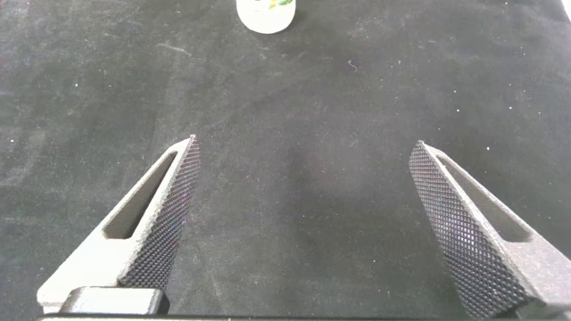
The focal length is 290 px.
(1) Depth-wise, point (473, 186) or point (531, 127): which comes first?
Solution: Point (473, 186)
(2) What's the z-distance of point (94, 179) from the camera? [centimeters] No need to be exact.
Solution: Approximately 20 centimetres
(3) From the camera, how far is point (271, 27)? [centimeters] No need to be exact.
Solution: Approximately 25 centimetres
